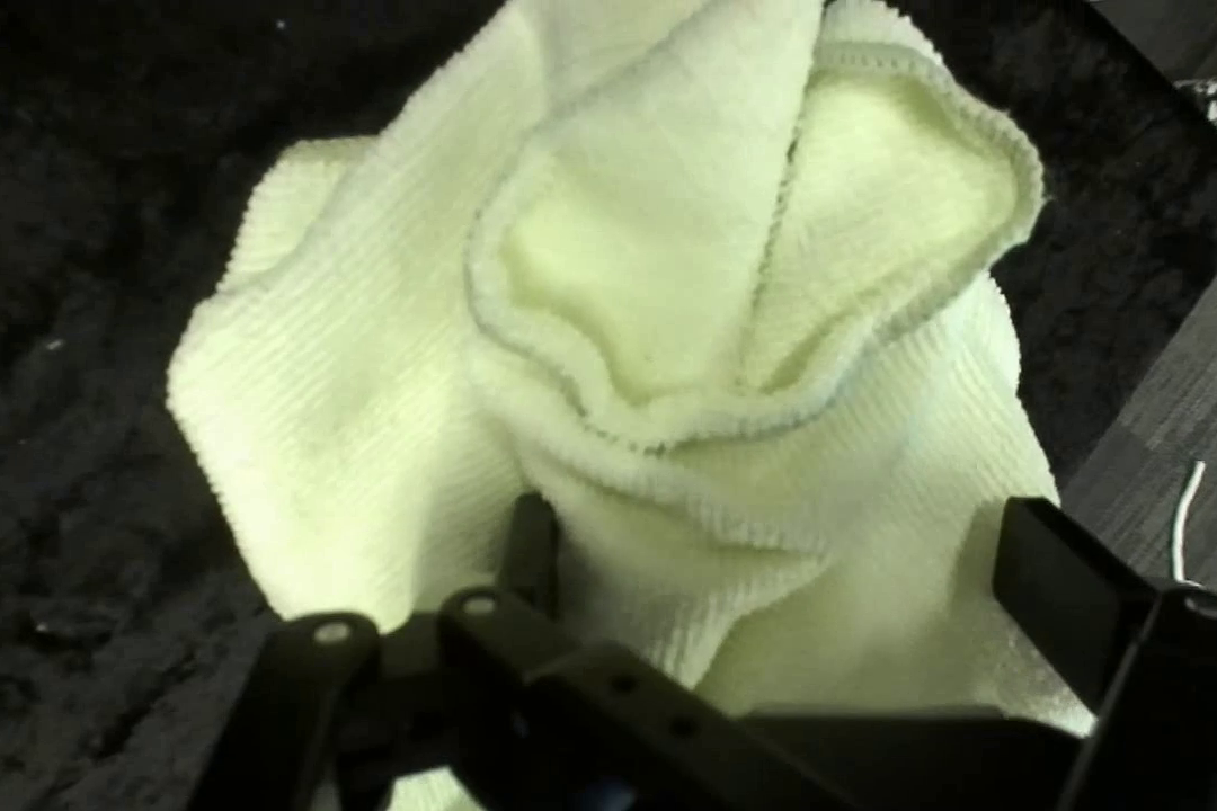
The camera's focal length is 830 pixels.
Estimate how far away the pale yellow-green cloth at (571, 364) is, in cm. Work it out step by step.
Real span ~ 15.9 cm
Opposite edges: (172, 364), (1019, 364)
Apparent span = 1019 - 172 = 847 px
Depth = focal length * real span / apparent span = 830 * 15.9 / 847 = 15.6 cm
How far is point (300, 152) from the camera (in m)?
0.165
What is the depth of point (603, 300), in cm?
14.2
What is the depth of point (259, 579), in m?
0.166
